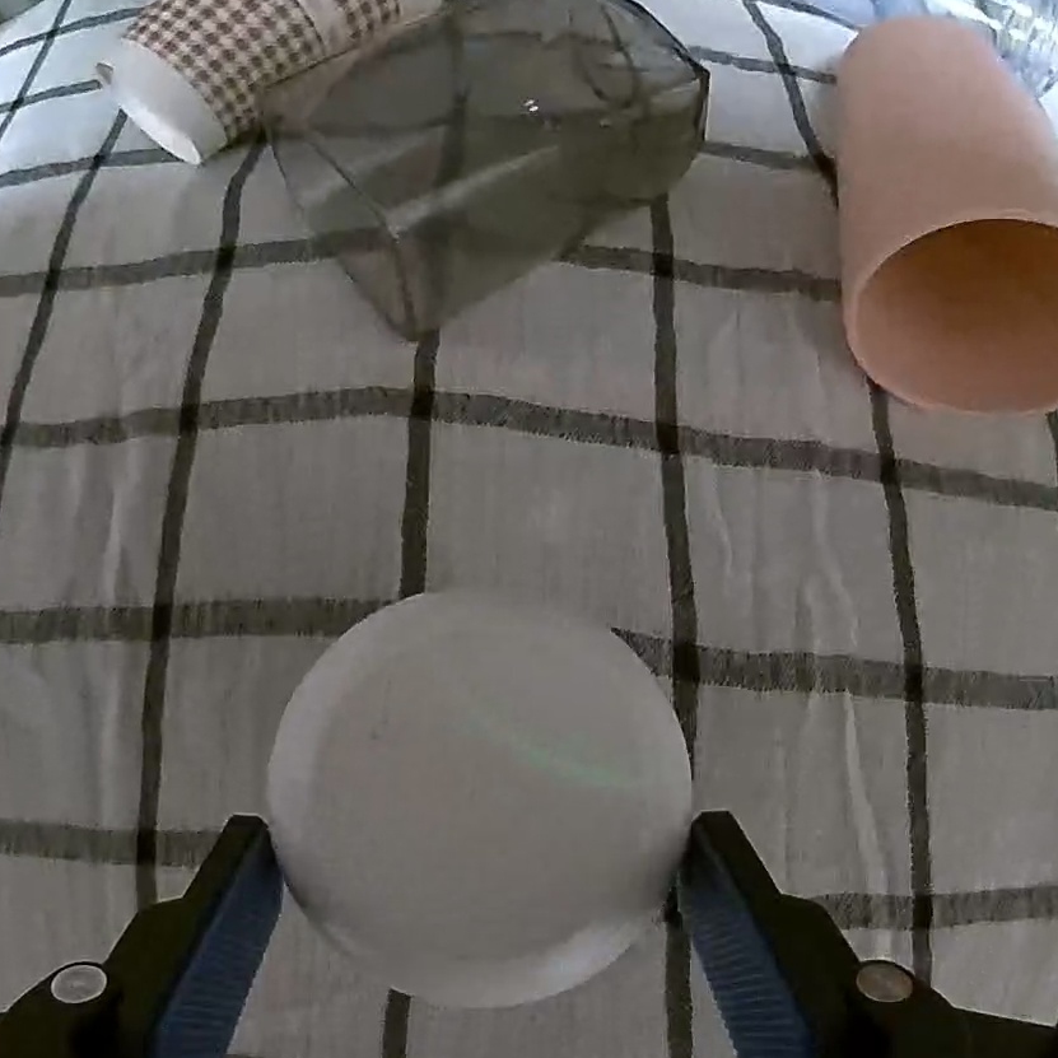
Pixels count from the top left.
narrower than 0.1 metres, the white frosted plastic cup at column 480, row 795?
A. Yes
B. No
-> A
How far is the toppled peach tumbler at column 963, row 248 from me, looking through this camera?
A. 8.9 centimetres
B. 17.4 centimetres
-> B
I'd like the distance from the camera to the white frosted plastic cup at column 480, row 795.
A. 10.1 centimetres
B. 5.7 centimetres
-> A
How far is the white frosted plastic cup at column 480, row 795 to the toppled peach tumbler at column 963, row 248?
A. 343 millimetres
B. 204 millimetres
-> B
